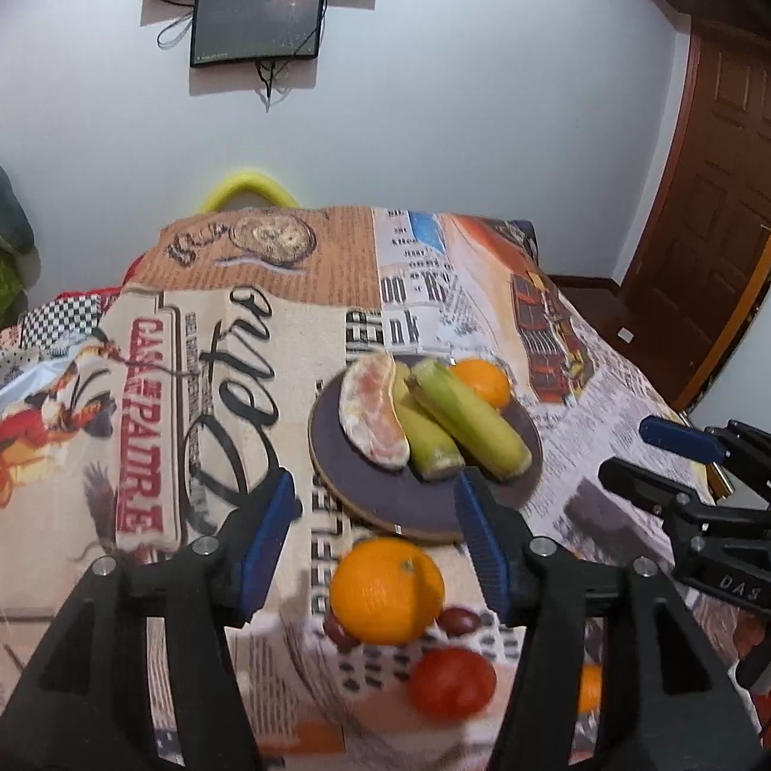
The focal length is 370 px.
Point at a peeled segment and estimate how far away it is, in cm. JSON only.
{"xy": [370, 424], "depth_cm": 27.6}
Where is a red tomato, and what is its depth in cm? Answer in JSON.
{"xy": [452, 684], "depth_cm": 13.7}
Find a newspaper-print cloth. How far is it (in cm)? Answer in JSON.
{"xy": [130, 459], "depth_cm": 22.7}
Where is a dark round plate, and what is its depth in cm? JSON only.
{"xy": [400, 504], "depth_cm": 24.8}
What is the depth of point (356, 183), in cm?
117.8
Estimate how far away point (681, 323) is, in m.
1.466
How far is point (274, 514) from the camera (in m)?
0.093
